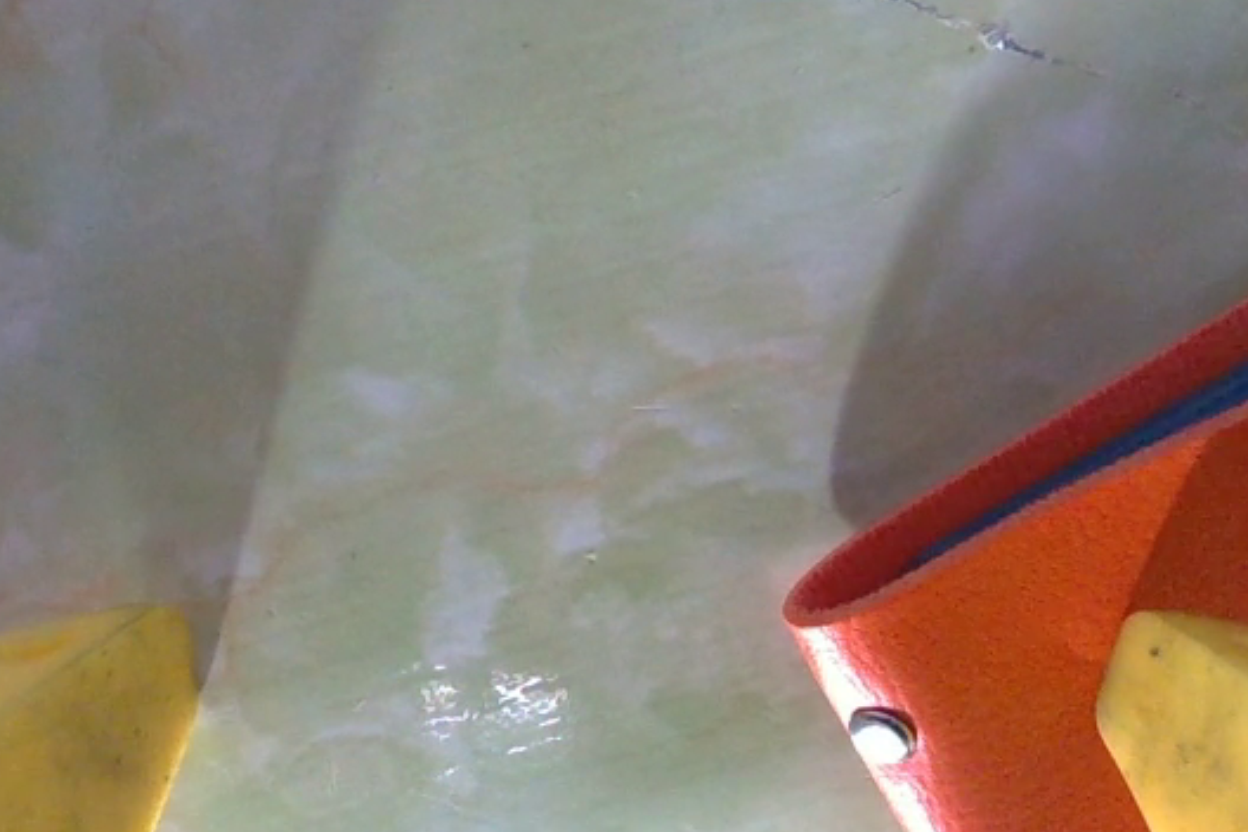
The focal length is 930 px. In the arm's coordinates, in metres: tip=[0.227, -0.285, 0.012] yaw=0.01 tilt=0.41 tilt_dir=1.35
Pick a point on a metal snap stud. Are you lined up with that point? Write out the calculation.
Metal snap stud: at (885, 736)
Spot straight below the gripper: (651, 584)
Offset right in the picture ≈ 0.022 m
Offset up in the picture ≈ -0.010 m
Picture right, in the arm's axes = (cos(yaw), sin(yaw)) = (cos(0.01), sin(0.01)) = (1.000, 0.010)
Picture up, in the arm's axes = (-sin(yaw), cos(yaw)) = (-0.010, 1.000)
Move = offset right × picture right + offset up × picture up = 0.022 × (1.000, 0.010) + (-0.010) × (-0.010, 1.000) = (0.022, -0.010) m
New position = tip + move = (0.227, -0.285) + (0.022, -0.010) = (0.249, -0.295) m
Length of the move = √(0.022² + (-0.010)²) = 0.024 m
Lined up (within 0.02 m)? 0.024 ≥ 0.02, so no
